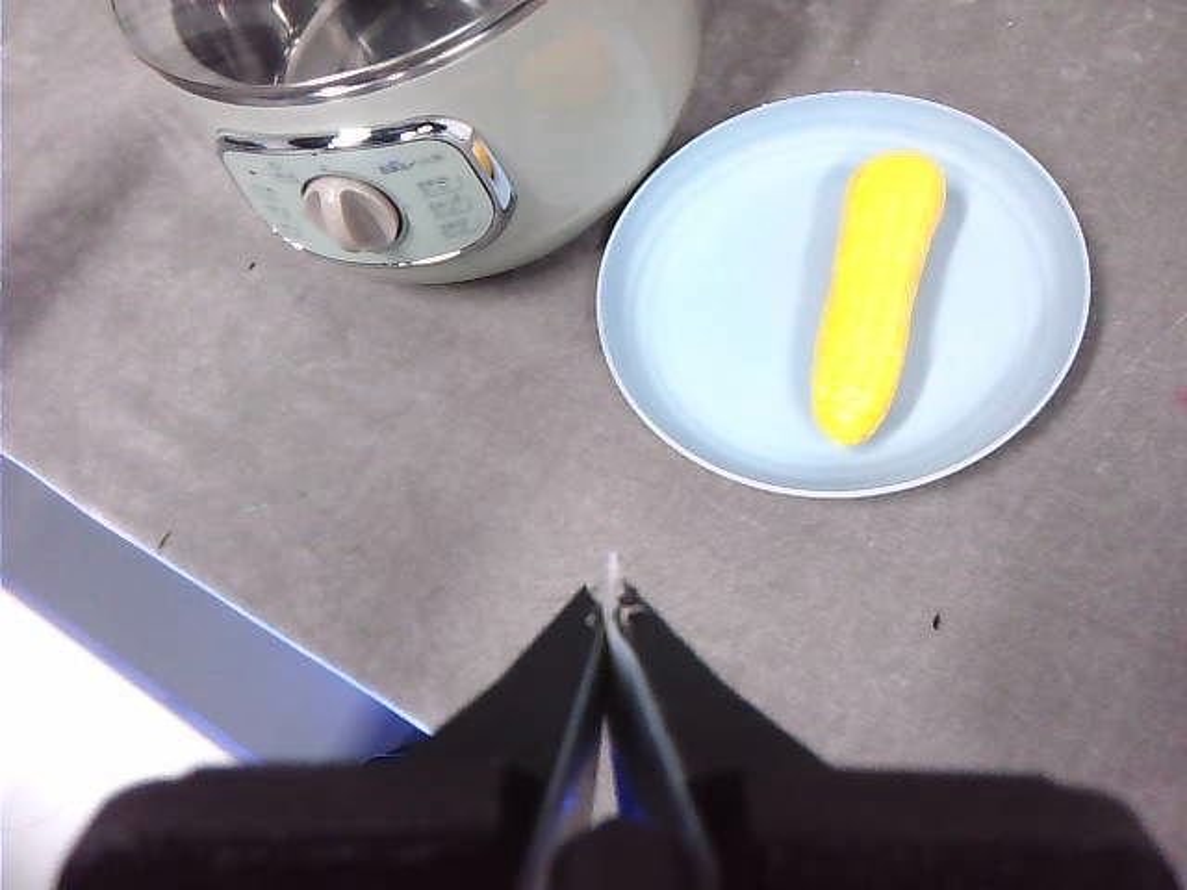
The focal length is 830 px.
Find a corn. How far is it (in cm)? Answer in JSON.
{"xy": [874, 295], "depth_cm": 33.4}
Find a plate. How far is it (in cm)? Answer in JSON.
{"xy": [703, 295], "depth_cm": 38.7}
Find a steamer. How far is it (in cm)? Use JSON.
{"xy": [418, 130], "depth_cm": 31.8}
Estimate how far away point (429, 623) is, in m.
0.356
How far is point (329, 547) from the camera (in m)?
0.381
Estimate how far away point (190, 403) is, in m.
0.433
